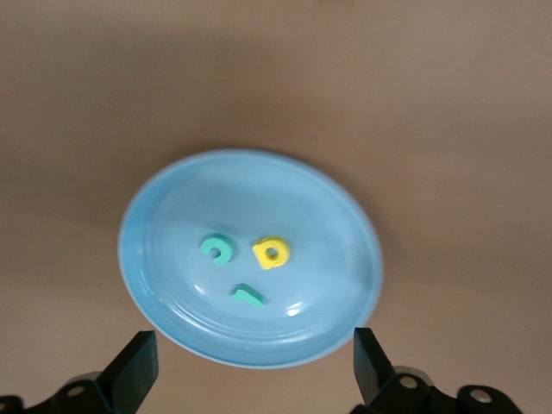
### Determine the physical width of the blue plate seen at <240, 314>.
approx. 20.4 cm

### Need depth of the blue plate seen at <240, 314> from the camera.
approx. 30.3 cm

